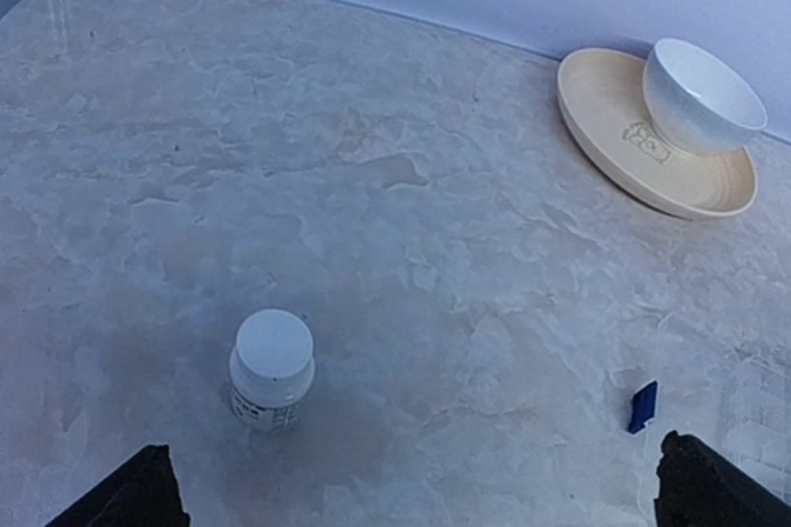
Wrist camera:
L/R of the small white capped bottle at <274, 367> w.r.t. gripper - left
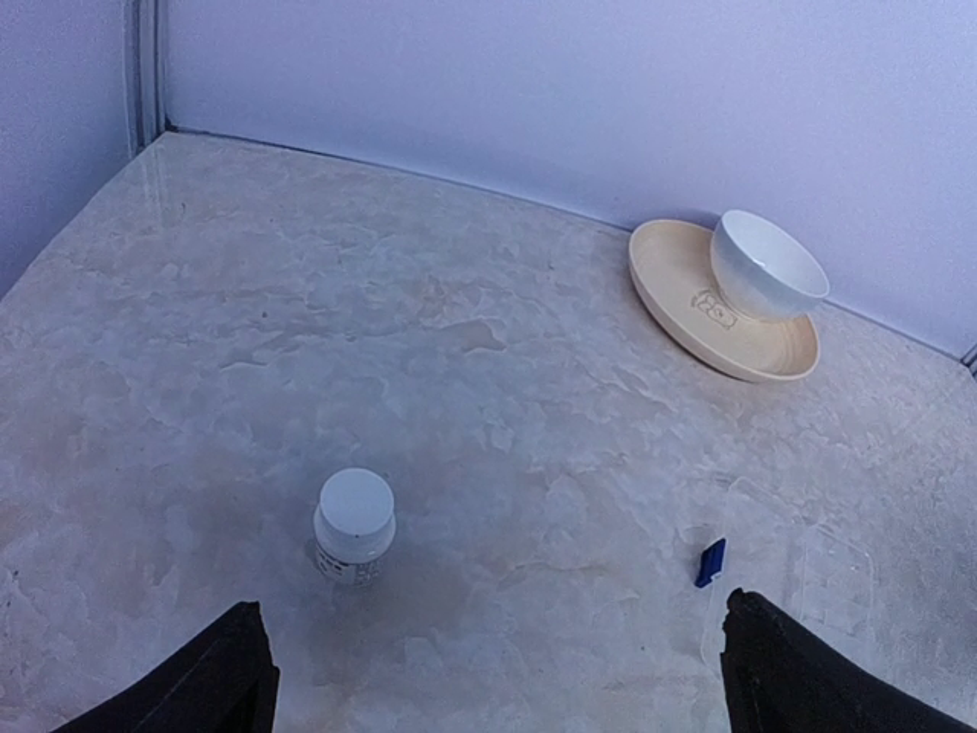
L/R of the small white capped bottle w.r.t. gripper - left
